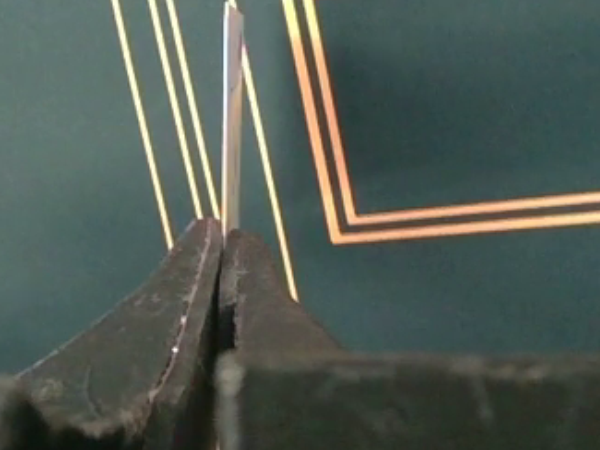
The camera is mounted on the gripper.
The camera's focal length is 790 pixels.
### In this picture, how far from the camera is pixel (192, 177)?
Approx. 247 millimetres

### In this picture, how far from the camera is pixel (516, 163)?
Approx. 209 millimetres

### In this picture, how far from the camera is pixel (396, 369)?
Approx. 35 millimetres

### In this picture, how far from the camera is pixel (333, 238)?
Approx. 235 millimetres

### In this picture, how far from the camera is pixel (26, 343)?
Approx. 293 millimetres

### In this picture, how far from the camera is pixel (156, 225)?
Approx. 257 millimetres

